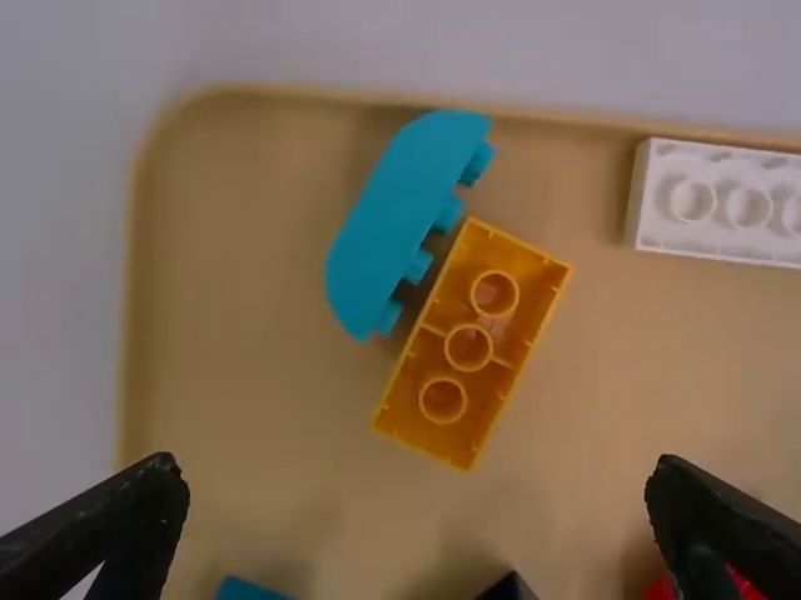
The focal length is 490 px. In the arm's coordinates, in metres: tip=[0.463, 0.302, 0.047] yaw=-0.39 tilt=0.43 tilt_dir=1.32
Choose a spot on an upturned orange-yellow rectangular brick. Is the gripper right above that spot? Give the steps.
Upturned orange-yellow rectangular brick: pixel (469, 349)
Spot straight below the gripper: (423, 422)
Gap right in the image ≈ 0.013 m
Gap up in the image ≈ 0.021 m
Image right, in the arm's axes = (cos(yaw), sin(yaw)) = (cos(-0.39), sin(-0.39)) = (0.925, -0.380)
Image up, in the arm's axes = (-sin(yaw), cos(yaw)) = (0.380, 0.925)
Move = gap right * image right + gap up * image up = 0.013 * (0.925, -0.380) + 0.021 * (0.380, 0.925) = (0.020, 0.014) m
New position = tip + move = (0.463, 0.302) + (0.020, 0.014) = (0.483, 0.316) m
Distance to move = sqrt(0.020^2 + 0.014^2) = 0.024 m
Lined up (within 0.02 m)? 0.024 >= 0.02, so no
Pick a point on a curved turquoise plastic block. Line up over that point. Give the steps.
Curved turquoise plastic block: pixel (394, 225)
Spot straight below the gripper: (423, 422)
Gap right in the image ≈ -0.006 m
Gap up in the image ≈ 0.054 m
Image right, in the arm's axes = (cos(yaw), sin(yaw)) = (cos(-0.39), sin(-0.39)) = (0.925, -0.380)
Image up, in the arm's axes = (-sin(yaw), cos(yaw)) = (0.380, 0.925)
Move = gap right * image right + gap up * image up = -0.006 * (0.925, -0.380) + 0.054 * (0.380, 0.925) = (0.015, 0.052) m
New position = tip + move = (0.463, 0.302) + (0.015, 0.052) = (0.478, 0.354) m
Distance to move = sqrt(0.015^2 + 0.052^2) = 0.054 m
Lined up before moving (within 0.02 m)? 0.054 >= 0.02, so no
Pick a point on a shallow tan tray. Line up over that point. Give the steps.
Shallow tan tray: pixel (252, 325)
Spot straight below the gripper: (423, 422)
Gap right in the image ≈ -0.055 m
Gap up in the image ≈ 0.027 m
Image right, in the arm's axes = (cos(yaw), sin(yaw)) = (cos(-0.39), sin(-0.39)) = (0.925, -0.380)
Image up, in the arm's axes = (-sin(yaw), cos(yaw)) = (0.380, 0.925)
Move = gap right * image right + gap up * image up = -0.055 * (0.925, -0.380) + 0.027 * (0.380, 0.925) = (-0.041, 0.046) m
New position = tip + move = (0.463, 0.302) + (-0.041, 0.046) = (0.422, 0.348) m
Distance to move = sqrt((-0.041)^2 + 0.046^2) = 0.062 m
Lined up before moving (within 0.02 m)? 0.062 >= 0.02, so no
